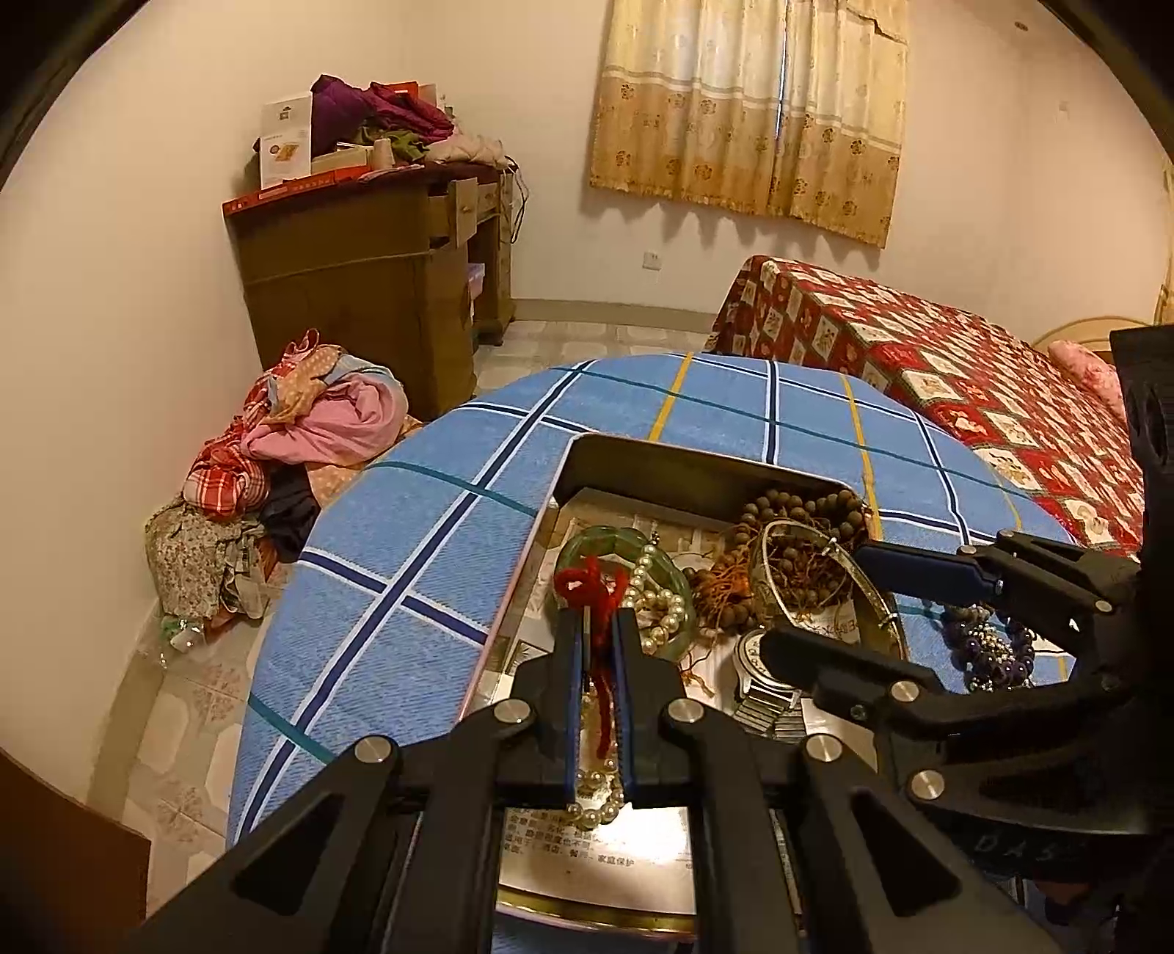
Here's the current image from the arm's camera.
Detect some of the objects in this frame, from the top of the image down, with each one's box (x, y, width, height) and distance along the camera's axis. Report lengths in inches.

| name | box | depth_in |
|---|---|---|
| wooden desk | [226, 164, 288, 256] | 34.6 |
| bed | [229, 354, 838, 598] | 6.7 |
| pink cloth | [241, 374, 166, 93] | 36.1 |
| metal tin tray | [462, 434, 445, 505] | 4.3 |
| green jade bangle | [555, 525, 142, 137] | 7.0 |
| pearl necklace | [620, 533, 65, 122] | 6.6 |
| pearl necklace | [566, 687, 60, 144] | 5.1 |

